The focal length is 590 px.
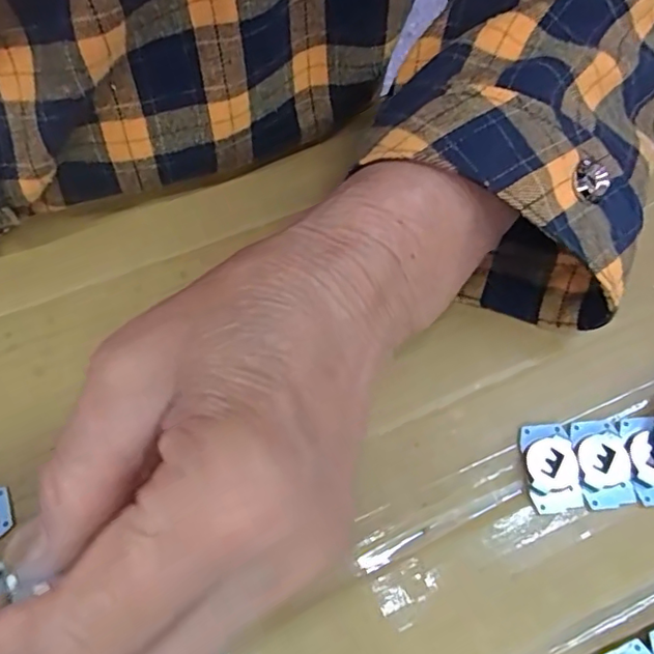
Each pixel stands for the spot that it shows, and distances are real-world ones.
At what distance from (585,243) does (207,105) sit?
14.3 cm

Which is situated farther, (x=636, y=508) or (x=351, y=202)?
(x=636, y=508)

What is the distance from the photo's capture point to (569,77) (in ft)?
0.631

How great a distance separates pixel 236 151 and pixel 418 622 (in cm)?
18.6

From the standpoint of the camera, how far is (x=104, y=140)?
21.7 cm

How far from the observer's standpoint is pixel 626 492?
205 millimetres

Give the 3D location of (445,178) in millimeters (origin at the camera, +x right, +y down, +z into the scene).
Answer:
(35, -45, 173)

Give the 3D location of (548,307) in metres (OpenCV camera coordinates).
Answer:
(0.088, -0.008, 0.231)

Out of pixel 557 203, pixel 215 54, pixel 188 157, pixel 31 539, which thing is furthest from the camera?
pixel 188 157

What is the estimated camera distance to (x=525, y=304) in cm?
23.3

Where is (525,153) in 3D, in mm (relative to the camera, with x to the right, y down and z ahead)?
(61, -53, 176)

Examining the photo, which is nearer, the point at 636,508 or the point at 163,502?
the point at 163,502

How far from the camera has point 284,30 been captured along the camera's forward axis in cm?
21.2

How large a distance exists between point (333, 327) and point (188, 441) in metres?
0.050

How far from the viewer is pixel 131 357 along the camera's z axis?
0.476 ft

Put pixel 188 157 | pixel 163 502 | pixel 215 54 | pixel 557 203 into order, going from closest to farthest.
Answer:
pixel 163 502 < pixel 557 203 < pixel 215 54 < pixel 188 157

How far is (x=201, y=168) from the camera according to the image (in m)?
0.242

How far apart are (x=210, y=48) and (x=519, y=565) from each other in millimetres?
205

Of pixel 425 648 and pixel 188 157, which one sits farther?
pixel 188 157

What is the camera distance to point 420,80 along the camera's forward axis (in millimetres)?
197

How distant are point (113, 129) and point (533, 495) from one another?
0.656ft

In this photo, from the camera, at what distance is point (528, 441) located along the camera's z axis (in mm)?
214

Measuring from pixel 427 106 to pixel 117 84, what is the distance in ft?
0.354
